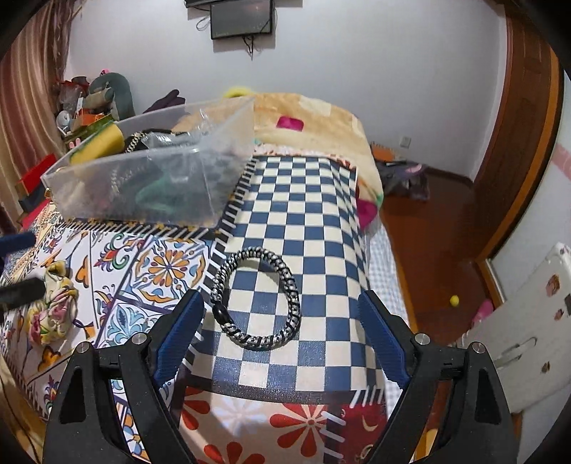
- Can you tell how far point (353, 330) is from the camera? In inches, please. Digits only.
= 4.6
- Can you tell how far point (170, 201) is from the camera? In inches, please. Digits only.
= 6.2
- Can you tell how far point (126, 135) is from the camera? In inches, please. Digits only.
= 10.4
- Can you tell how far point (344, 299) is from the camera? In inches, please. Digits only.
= 5.1
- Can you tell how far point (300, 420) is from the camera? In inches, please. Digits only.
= 3.2
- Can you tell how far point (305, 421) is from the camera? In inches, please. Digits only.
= 3.2
